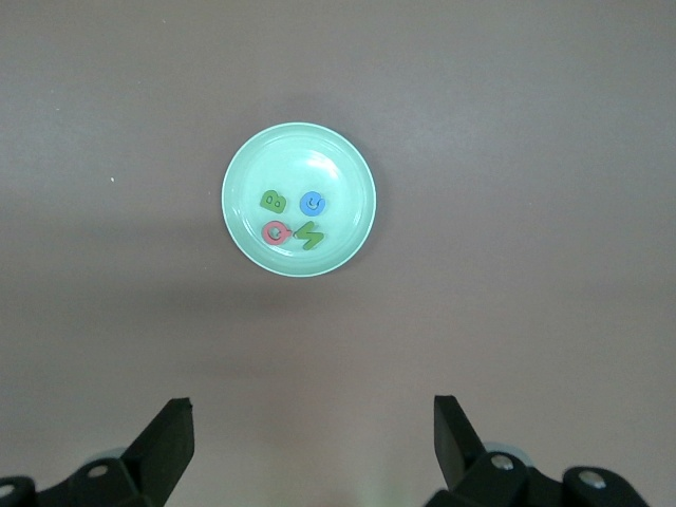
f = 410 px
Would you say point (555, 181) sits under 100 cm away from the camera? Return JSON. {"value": true}
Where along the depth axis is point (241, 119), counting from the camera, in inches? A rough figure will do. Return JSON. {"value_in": 21}
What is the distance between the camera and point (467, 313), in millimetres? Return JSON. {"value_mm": 578}
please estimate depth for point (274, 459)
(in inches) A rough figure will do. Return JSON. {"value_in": 25}
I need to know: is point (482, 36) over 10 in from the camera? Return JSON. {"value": true}
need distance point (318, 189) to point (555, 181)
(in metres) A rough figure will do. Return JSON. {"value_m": 0.32}
